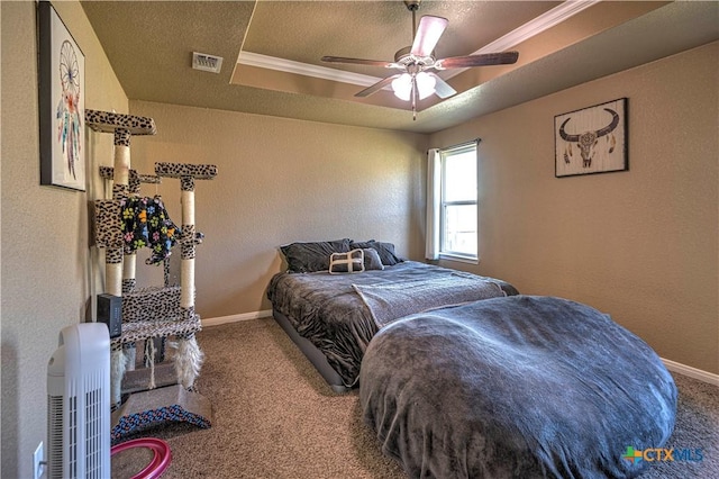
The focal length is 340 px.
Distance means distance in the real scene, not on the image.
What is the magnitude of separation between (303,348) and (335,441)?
1.17 meters

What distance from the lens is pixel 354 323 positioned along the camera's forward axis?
2293 mm

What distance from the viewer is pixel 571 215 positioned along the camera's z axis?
10.9 feet

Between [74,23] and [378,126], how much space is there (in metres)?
3.29

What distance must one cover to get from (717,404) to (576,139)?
7.40 ft

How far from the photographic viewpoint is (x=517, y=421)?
1217mm

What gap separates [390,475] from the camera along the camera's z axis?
1.55m

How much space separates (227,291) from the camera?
3.87m

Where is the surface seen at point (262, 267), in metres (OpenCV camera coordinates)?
(-1.16, 0.33, 4.04)

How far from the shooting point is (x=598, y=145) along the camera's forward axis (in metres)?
3.05

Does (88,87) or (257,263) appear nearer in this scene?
(88,87)

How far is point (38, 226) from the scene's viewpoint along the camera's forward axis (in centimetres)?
135

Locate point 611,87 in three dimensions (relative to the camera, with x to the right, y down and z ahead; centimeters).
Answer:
(219, -132, 294)

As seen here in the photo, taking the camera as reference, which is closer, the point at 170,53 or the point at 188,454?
the point at 188,454

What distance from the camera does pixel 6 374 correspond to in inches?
43.6

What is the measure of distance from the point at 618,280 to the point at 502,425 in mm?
2491

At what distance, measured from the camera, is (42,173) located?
136 centimetres

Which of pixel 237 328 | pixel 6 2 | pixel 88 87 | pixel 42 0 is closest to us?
pixel 6 2

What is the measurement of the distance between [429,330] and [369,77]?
2906 mm

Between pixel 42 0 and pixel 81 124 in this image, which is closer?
pixel 42 0

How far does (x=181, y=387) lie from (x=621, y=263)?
3.53 metres

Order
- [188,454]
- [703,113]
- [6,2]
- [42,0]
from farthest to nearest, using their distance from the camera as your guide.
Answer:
1. [703,113]
2. [188,454]
3. [42,0]
4. [6,2]

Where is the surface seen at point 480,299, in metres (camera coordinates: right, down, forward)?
(0.99, 0.49, 2.78)
